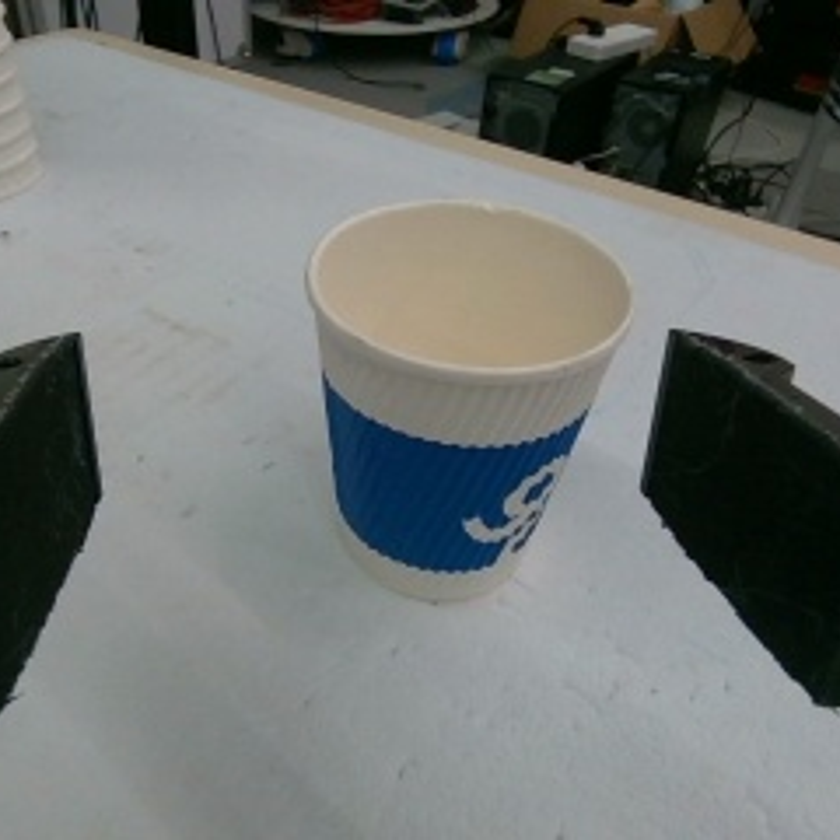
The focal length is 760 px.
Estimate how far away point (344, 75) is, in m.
2.683
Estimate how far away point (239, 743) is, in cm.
18.8
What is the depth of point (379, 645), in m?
0.209
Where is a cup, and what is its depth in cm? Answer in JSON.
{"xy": [467, 295], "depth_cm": 21.6}
